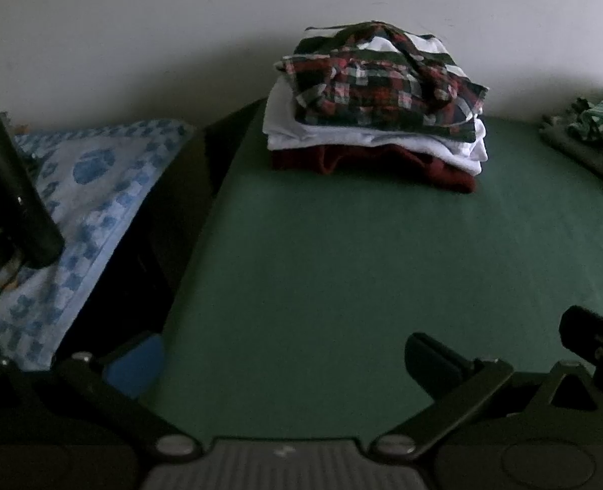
The camera is separated from the surface at column 532, row 148 by 48.9 cm.
The scene depth at the surface at column 482, row 483 is 4.8 cm.
Measured point to point, the surface at column 482, row 483 and the surface at column 279, row 41 are 57.8 cm apart.
The z-distance from the camera to the surface at column 569, row 244 is 35.5 cm.
The distance from the camera to the surface at column 509, row 167 comes out to 45.1 cm.
Seen from the camera, the surface at column 125, row 410 lies at a depth of 6.9 cm.
The range from the camera to the surface at column 356, row 137 is 37.8 cm.
The surface at column 279, row 41 appears at a camera distance of 50.6 cm.
